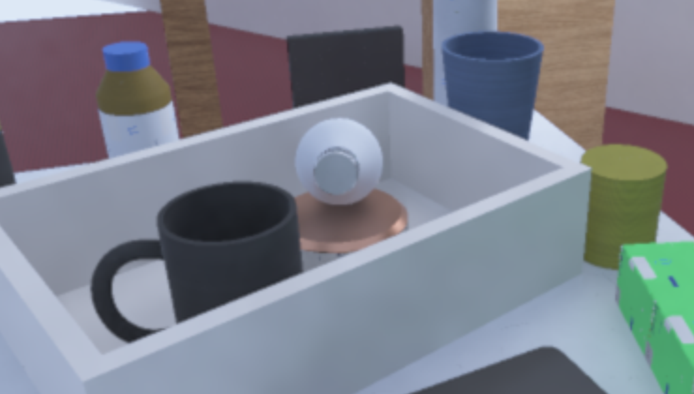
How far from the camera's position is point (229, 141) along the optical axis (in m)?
0.55

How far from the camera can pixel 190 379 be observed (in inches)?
14.29

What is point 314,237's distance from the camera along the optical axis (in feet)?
1.64

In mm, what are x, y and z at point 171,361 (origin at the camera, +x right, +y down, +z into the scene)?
(-71, 69, 354)

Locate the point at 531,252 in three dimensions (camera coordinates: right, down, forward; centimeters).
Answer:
(10.9, 3.3, 47.2)

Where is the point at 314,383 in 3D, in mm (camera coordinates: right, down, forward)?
(-15, 92, 407)

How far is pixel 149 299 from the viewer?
515 millimetres

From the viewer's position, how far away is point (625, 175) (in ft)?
1.60

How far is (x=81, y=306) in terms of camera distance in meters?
0.51

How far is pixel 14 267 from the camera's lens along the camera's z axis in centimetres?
41.6

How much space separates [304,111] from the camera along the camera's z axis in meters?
0.58

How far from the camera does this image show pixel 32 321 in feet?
1.27
